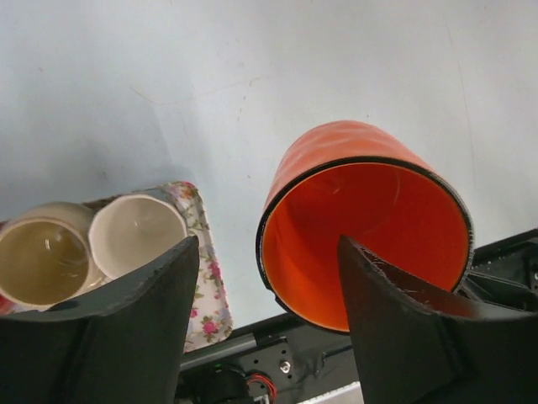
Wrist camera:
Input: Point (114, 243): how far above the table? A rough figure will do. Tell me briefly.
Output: Point (114, 243) is 10 centimeters above the table.
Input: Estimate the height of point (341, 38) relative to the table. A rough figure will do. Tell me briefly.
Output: Point (341, 38) is 0 centimeters above the table.
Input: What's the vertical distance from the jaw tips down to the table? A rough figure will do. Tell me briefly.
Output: To bring its tips level with the table, the hand must descend 27 centimeters.
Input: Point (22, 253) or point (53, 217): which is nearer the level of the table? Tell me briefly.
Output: Of point (22, 253) and point (53, 217), point (22, 253) is lower.
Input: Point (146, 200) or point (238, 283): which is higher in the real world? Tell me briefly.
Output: Of point (146, 200) and point (238, 283), point (146, 200) is higher.
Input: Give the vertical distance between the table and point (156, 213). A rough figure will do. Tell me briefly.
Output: Relative to the table, the height of point (156, 213) is 10 centimeters.
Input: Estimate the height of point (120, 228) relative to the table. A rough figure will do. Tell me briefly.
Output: Point (120, 228) is 10 centimeters above the table.
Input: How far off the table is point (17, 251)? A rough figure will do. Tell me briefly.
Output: Point (17, 251) is 7 centimeters above the table.
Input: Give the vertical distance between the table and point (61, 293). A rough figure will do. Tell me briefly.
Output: Point (61, 293) is 8 centimeters above the table.
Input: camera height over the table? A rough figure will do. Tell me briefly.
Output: The camera is 41 centimeters above the table.
